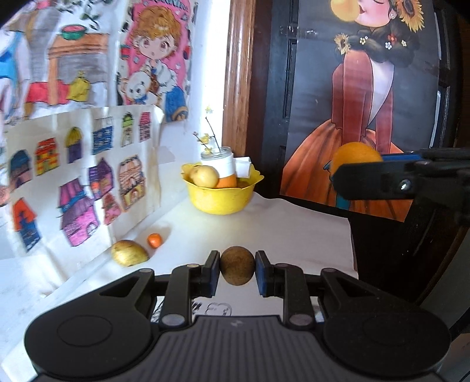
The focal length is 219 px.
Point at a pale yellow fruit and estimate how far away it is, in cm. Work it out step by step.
Location: (204, 175)
Opposite edges: (203, 186), (205, 165)
Apparent size = √((205 − 203)² + (186 − 165)²) = 21 px
Actual size ≈ 4.8 cm
Depth = focal length × actual size / apparent size = 219 × 4.8 / 21 = 50.1 cm
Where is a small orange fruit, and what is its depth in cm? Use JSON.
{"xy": [155, 240], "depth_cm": 42.5}
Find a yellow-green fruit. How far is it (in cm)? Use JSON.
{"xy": [129, 253], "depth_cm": 35.6}
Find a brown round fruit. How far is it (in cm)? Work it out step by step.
Location: (237, 266)
Opposite edges: (237, 245), (237, 285)
Apparent size = 285 − 245 = 40 px
Actual size ≈ 2.6 cm
Depth = focal length × actual size / apparent size = 219 × 2.6 / 40 = 14.2 cm
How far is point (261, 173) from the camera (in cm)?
88.2
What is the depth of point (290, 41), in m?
0.610
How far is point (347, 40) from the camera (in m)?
0.535
